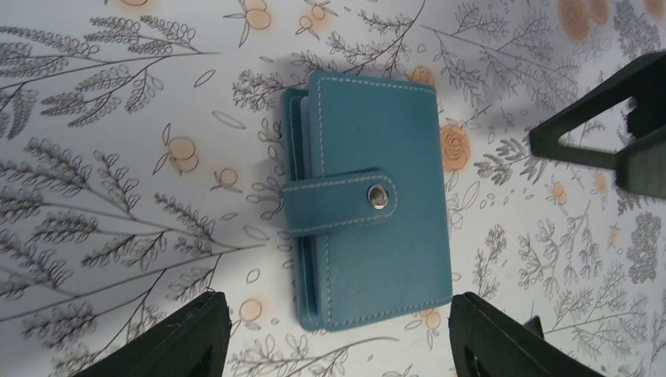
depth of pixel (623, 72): 171 millimetres.
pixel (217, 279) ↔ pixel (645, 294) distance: 352 millimetres.
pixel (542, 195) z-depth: 230 millimetres.
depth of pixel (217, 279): 133 millimetres.
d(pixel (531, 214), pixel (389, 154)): 135 millimetres.
